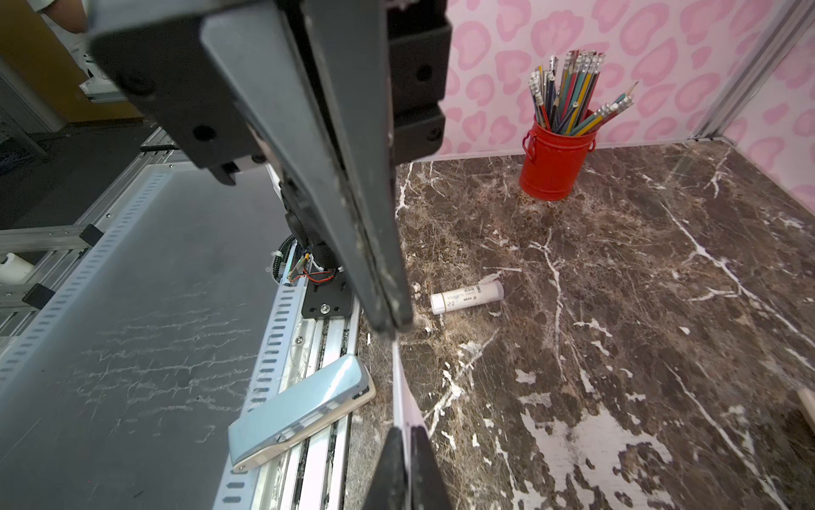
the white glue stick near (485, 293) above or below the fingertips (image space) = above
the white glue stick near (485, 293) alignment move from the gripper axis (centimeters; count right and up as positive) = [11.0, -12.5]
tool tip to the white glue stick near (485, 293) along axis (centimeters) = 25.6
